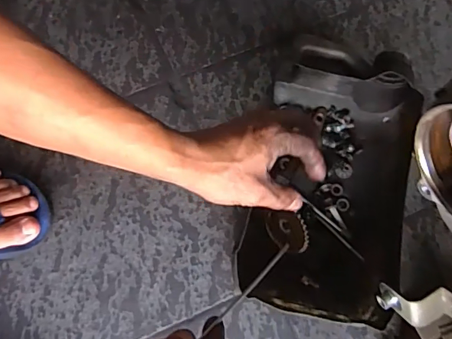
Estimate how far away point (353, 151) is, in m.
0.475
